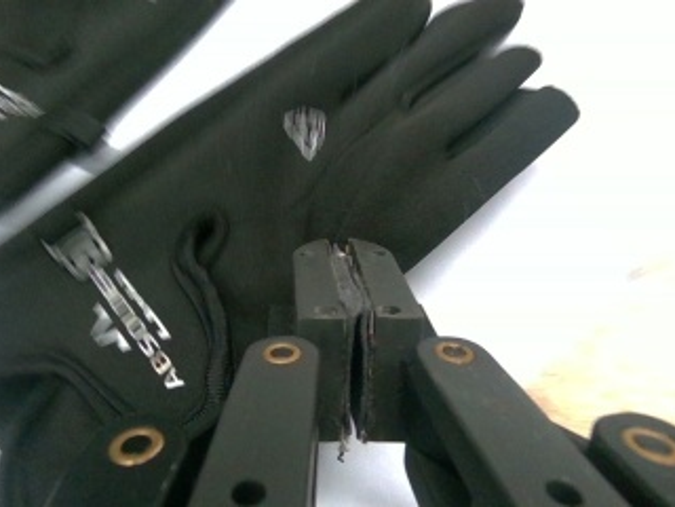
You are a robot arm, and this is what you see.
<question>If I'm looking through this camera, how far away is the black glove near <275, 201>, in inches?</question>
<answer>It's about 6.0 inches away.</answer>
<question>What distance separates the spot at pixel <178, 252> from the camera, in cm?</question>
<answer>Depth: 13.8 centimetres.</answer>
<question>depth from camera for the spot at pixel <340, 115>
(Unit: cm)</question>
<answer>16.5 centimetres or so.</answer>
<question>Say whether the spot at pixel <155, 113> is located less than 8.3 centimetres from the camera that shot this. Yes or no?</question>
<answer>No</answer>
